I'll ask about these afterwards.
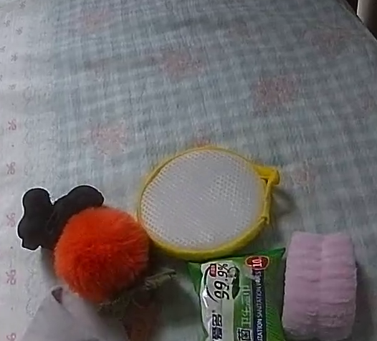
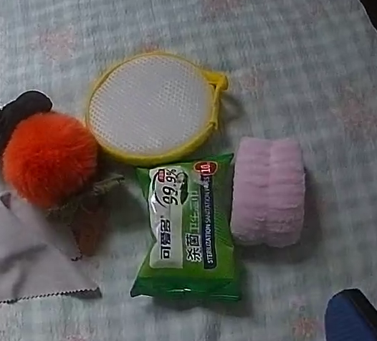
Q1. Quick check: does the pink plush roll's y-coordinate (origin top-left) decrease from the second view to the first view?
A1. no

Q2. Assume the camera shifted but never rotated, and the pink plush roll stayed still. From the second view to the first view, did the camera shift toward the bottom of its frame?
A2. no

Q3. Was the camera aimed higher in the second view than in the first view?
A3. no

